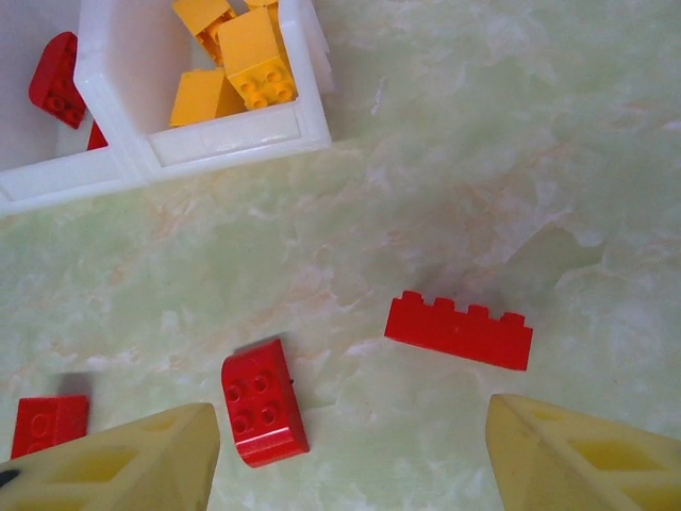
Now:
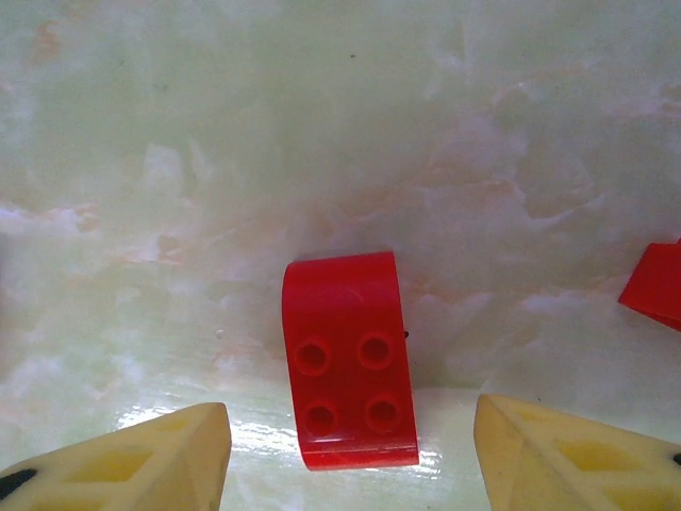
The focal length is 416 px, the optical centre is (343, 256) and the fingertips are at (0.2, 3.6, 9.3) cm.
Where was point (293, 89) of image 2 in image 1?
[224, 271]
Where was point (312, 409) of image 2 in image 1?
[235, 421]
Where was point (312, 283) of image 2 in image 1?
[235, 360]
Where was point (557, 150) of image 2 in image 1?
[346, 271]
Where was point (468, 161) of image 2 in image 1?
[307, 286]
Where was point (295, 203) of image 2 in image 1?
[231, 325]
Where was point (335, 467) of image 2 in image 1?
[262, 463]
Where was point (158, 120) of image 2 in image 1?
[166, 299]
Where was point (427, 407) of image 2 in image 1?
[310, 420]
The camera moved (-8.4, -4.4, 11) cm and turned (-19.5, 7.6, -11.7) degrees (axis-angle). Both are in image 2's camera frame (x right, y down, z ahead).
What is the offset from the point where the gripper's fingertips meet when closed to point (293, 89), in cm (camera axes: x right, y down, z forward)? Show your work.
In image 1: (224, 271)
Lens distortion: small
With the camera's turn undone = (224, 271) rotated by (19.5, -7.6, 11.7) degrees = (167, 89)
Parallax in x = 167 − 293 = -126 px
Pixels from centre = 167 − 343 = -176 px
Depth = (focal length × move right − pixels from centre × move ahead) ÷ parallax = (416 × (-8.4) − (-176) × 11) ÷ (-126) = (-3494.4 − (-1936)) ÷ (-126) = -1558.4 ÷ (-126) = 12.4 cm
Right of the camera = (x − centre x) × depth ÷ focal length = (293 − 343) × 12.4 ÷ 416 = -1.5 cm
Down from the camera = (y − centre y) × depth ÷ focal length = (89 − 256) × 12.4 ÷ 416 = -5.0 cm
From the fingertips = (right, down, depth) − fingertips = (-1.5, -5.0, 12.4) − (0.2, 3.6, 9.3) = (-1.7, -8.6, 3.1) cm
Is that point where the fingertips would close? no
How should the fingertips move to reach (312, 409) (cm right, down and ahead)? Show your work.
In image 1: (235, 421)
Lens distortion: small
With the camera's turn undone = (235, 421) rotated by (19.5, -7.6, 11.7) degrees = (166, 246)
Parallax in y = 246 − 409 = -163 px
Pixels from centre = 246 − 256 = -10 px
Depth = (focal length × move down − pixels from centre × move ahead) ÷ parallax = (416 × (-4.4) − (-10) × 11) ÷ (-163) = (-1830.4 − (-110)) ÷ (-163) = -1720.4 ÷ (-163) = 10.6 cm
Right of the camera = (x − centre x) × depth ÷ focal length = (312 − 343) × 10.6 ÷ 416 = -0.8 cm
Down from the camera = (y − centre y) × depth ÷ focal length = (409 − 256) × 10.6 ÷ 416 = 3.9 cm
From the fingertips = (right, down, depth) − fingertips = (-0.8, 3.9, 10.6) − (0.2, 3.6, 9.3) = (-1.0, 0.3, 1.3) cm
Is that point where the fingertips would close? maybe
